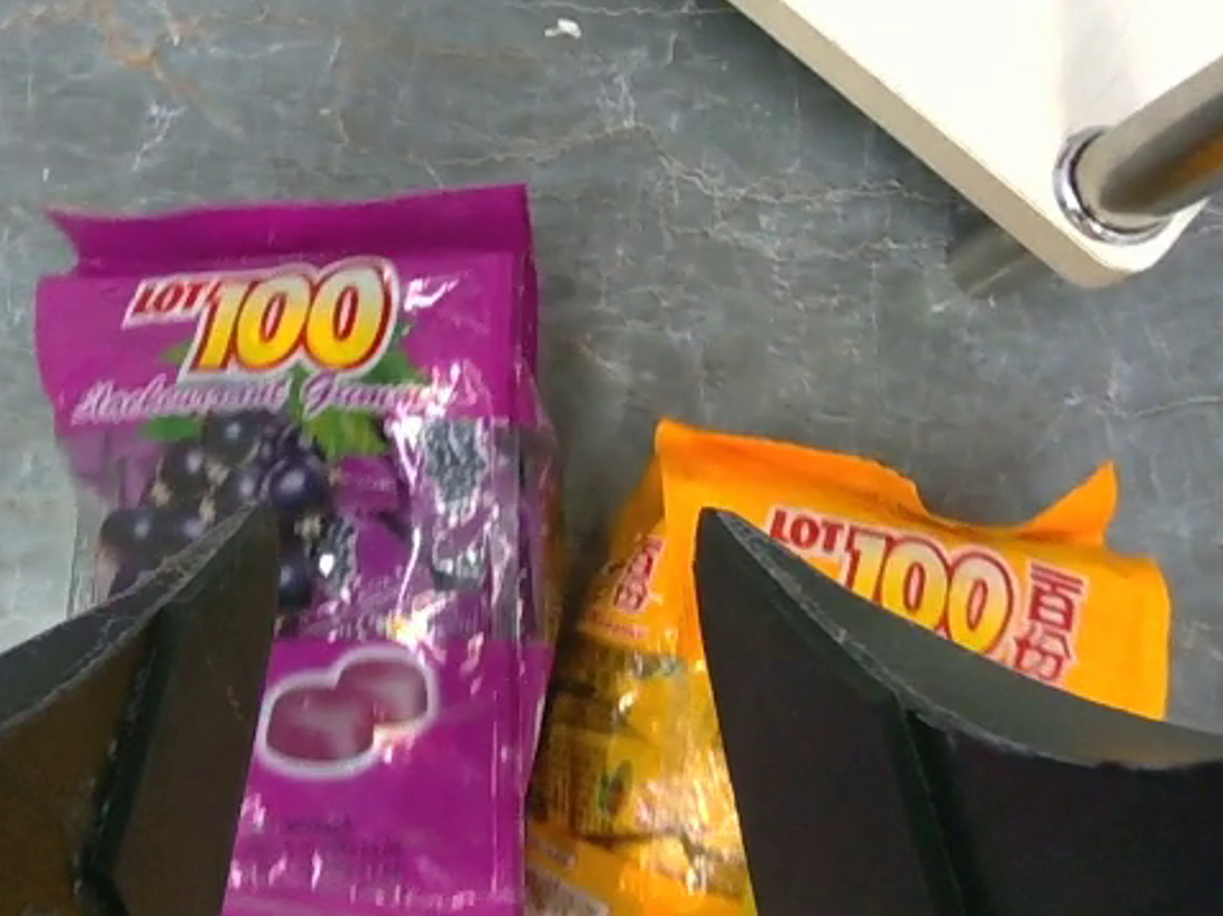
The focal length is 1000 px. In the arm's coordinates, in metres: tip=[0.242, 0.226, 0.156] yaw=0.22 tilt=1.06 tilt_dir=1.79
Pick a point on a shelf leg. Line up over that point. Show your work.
Shelf leg: pixel (1183, 152)
Going straight down, the gripper lands at: (484, 557)
Gap right in the picture ≈ 0.148 m
Gap up in the picture ≈ 0.083 m
Picture right, in the arm's axes = (cos(yaw), sin(yaw)) = (cos(0.22), sin(0.22)) = (0.976, 0.218)
Picture up, in the arm's axes = (-sin(yaw), cos(yaw)) = (-0.218, 0.976)
Move = gap right * picture right + gap up * picture up = 0.148 * (0.976, 0.218) + 0.083 * (-0.218, 0.976) = (0.126, 0.113) m
New position = tip + move = (0.242, 0.226) + (0.126, 0.113) = (0.368, 0.339) m
Length of the move = sqrt(0.126^2 + 0.113^2) = 0.169 m
Lined up already (within 0.02 m)? 0.169 >= 0.02, so no
